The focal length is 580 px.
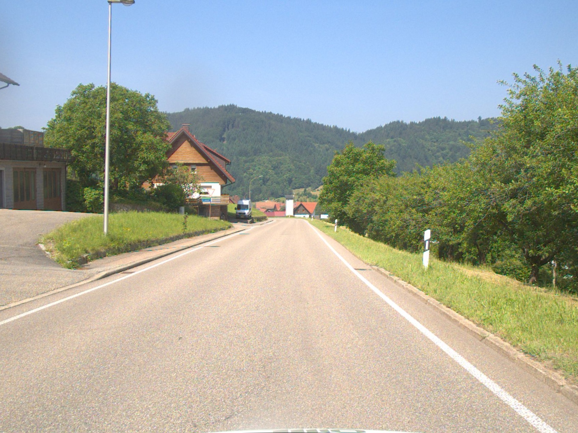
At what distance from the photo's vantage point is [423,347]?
687cm

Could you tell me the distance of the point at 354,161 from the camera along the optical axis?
189 ft

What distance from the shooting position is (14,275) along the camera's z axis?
42.9ft

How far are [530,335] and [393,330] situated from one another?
69.2 inches

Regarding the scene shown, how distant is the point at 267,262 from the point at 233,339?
11366mm

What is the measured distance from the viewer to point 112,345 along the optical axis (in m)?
6.83

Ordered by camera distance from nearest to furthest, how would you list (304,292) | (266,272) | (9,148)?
1. (304,292)
2. (266,272)
3. (9,148)

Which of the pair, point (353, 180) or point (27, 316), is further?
point (353, 180)

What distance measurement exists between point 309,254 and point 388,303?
12068mm

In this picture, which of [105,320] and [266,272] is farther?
[266,272]

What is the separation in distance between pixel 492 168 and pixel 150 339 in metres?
16.9

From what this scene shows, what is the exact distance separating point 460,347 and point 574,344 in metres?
1.27

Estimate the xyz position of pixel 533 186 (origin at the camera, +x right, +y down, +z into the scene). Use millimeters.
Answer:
(5076, -607, 12104)

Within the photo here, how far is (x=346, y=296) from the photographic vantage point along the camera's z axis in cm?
1095

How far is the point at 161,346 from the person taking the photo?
6708 mm

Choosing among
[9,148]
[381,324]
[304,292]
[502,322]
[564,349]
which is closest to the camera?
[564,349]

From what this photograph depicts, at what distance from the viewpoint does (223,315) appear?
8.79 metres

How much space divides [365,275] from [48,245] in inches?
371

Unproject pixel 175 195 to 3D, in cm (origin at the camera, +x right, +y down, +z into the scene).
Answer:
(-1166, -202, 5986)

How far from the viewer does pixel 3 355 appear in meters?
6.52

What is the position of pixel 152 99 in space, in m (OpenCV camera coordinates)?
(-13.37, -10.98, 57.03)

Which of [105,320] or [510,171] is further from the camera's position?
[510,171]

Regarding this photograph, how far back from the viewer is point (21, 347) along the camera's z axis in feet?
22.3
